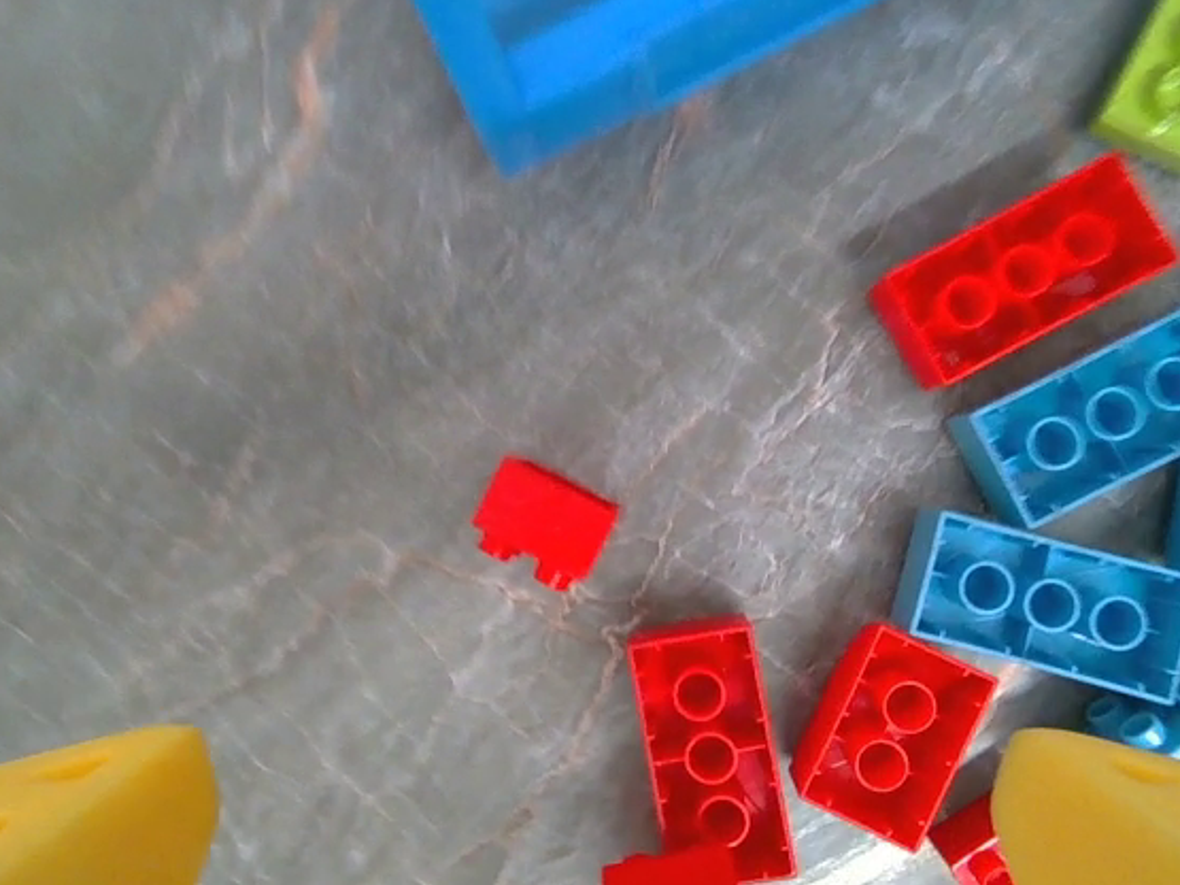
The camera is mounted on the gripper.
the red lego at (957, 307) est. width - 3.1 centimeters
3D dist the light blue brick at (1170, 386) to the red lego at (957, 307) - 5.5 centimeters
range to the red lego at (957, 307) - 21.2 centimeters
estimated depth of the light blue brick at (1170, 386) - 20.6 centimeters
